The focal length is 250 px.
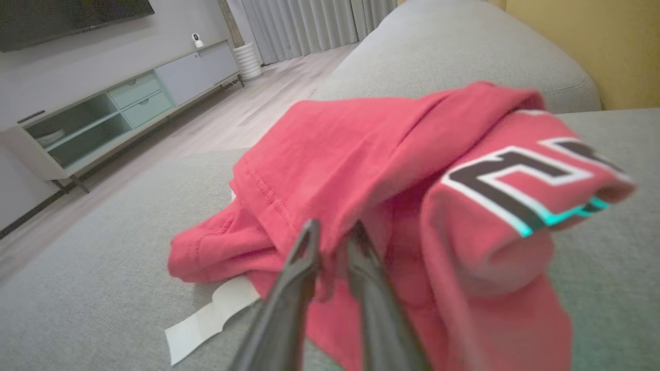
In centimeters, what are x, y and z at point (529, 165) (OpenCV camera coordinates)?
(5.7, -1.2, 7.2)

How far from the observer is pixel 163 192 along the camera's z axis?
350 millimetres

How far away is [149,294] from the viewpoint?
197 millimetres

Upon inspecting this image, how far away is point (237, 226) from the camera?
17.0 centimetres

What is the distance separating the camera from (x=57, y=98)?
1.639 m

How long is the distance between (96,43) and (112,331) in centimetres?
265.2

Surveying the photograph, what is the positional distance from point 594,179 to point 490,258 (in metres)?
0.032

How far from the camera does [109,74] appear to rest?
191.1 cm

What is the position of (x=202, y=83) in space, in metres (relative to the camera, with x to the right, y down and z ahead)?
(-1.226, -1.183, 2.423)

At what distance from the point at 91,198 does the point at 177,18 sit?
77.99 inches

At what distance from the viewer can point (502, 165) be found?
76 mm

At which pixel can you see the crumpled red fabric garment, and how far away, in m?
[361,144], 0.108 m

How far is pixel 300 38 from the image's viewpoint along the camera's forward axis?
132.79 inches

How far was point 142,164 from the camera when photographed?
5.748 ft

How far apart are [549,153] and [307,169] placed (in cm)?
10.4

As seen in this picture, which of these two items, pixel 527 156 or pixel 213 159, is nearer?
pixel 527 156

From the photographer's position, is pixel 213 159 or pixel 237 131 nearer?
pixel 213 159

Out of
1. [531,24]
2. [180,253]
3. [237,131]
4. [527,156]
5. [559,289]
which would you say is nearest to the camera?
[527,156]
